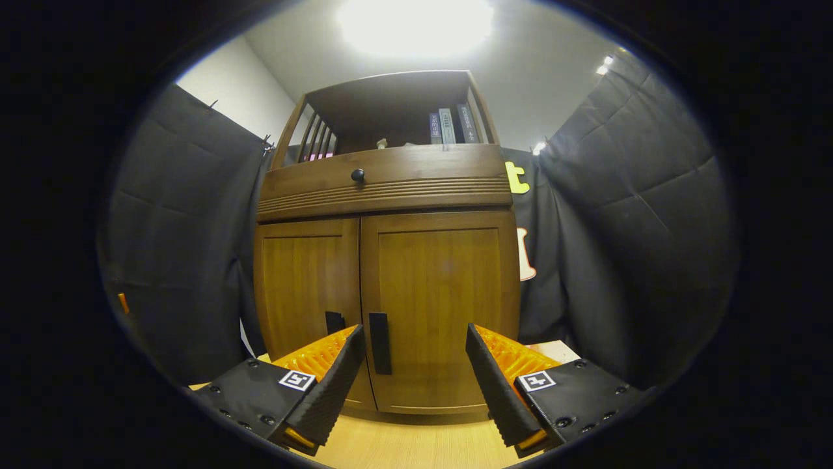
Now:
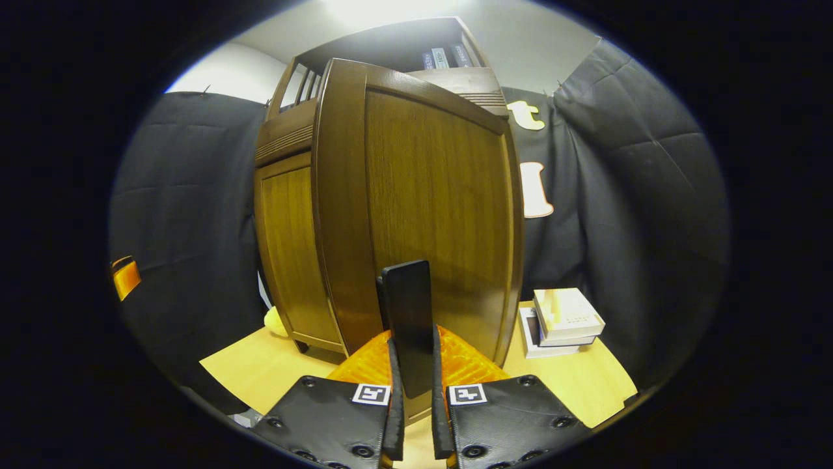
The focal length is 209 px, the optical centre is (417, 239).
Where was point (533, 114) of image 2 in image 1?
[519, 176]
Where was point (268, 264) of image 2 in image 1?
[265, 322]
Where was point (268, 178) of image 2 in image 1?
[270, 238]
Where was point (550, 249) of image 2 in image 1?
[533, 308]
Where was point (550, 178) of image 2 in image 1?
[533, 243]
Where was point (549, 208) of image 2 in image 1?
[532, 272]
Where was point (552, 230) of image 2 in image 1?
[534, 291]
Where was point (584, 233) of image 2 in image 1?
[566, 290]
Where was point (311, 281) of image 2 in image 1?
hidden
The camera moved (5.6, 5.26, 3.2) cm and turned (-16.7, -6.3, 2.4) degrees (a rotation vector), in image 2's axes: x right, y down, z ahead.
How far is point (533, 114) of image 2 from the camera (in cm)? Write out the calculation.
In image 1: (519, 176)
Lens distortion: too large to triangulate
Estimated depth ≈ 93.9 cm
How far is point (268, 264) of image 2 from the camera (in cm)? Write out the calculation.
In image 1: (265, 322)
Lens distortion: too large to triangulate
Estimated depth ≈ 41.9 cm
